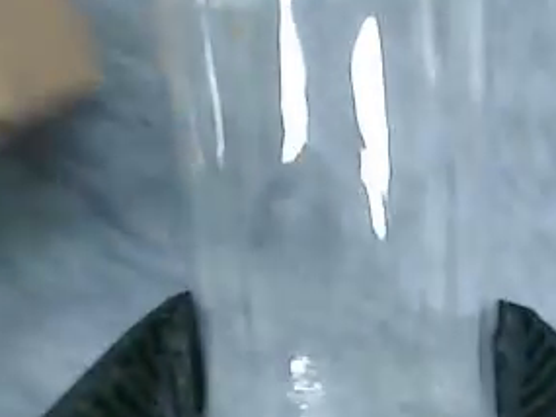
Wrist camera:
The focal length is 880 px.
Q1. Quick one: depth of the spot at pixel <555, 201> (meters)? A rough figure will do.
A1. ~0.16 m

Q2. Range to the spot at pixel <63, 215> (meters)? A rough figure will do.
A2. ~0.18 m

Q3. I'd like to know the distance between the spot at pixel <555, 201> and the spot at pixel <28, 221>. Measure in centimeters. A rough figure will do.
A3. ~10 cm

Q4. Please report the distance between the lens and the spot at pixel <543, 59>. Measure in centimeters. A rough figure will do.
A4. ~15 cm

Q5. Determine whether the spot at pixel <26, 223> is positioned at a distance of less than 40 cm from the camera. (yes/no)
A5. Yes

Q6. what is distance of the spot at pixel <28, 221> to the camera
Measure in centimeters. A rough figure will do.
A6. ~18 cm

